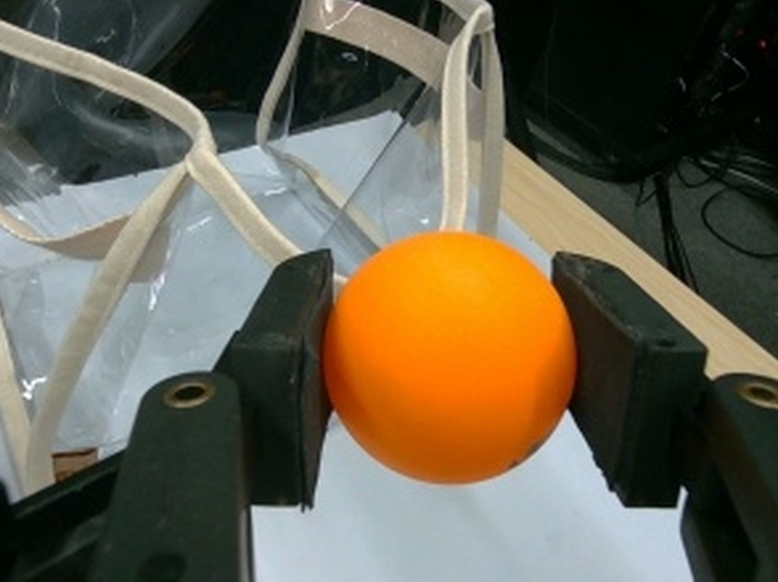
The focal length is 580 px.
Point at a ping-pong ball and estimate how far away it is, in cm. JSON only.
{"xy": [448, 342], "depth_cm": 8.1}
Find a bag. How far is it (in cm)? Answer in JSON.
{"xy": [181, 115], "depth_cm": 20.7}
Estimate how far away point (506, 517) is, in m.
0.294
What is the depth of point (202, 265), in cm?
39.5
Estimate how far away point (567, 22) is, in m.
1.503
